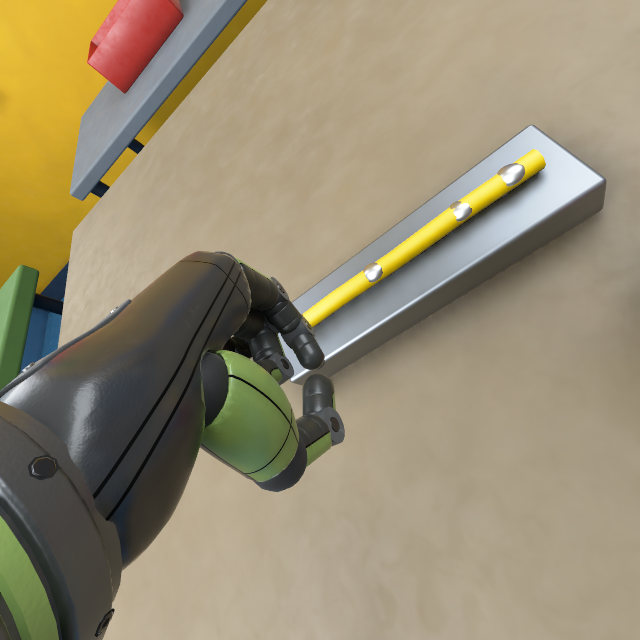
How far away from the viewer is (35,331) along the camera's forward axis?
3.113 m

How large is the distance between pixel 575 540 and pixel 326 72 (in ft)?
1.962

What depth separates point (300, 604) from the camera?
0.282 m

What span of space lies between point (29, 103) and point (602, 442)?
300.8cm

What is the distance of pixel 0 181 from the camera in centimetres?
234.9

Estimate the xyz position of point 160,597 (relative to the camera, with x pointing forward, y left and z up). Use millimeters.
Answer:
(368, 170, -296)

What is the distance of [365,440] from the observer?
0.295m

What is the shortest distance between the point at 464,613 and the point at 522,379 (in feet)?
0.513

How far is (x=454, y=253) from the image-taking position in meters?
0.267

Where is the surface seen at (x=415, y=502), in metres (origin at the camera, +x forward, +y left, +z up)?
(0.258, -0.071, -0.136)

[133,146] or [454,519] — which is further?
[133,146]

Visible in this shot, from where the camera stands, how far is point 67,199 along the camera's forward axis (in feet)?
8.449

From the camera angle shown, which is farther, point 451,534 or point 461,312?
point 461,312

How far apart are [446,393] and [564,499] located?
0.094 meters

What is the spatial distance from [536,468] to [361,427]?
0.426 feet

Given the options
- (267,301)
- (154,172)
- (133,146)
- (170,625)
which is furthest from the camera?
(133,146)

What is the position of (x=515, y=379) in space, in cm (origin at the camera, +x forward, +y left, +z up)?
(24.6, -14.0, -4.3)

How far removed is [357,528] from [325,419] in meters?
0.177

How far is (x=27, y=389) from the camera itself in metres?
0.070

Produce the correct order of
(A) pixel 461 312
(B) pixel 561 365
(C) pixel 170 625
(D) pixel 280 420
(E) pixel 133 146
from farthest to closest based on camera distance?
(E) pixel 133 146, (C) pixel 170 625, (A) pixel 461 312, (B) pixel 561 365, (D) pixel 280 420

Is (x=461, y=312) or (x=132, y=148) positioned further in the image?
(x=132, y=148)

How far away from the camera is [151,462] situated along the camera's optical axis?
0.228ft

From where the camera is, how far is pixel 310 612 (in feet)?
0.904
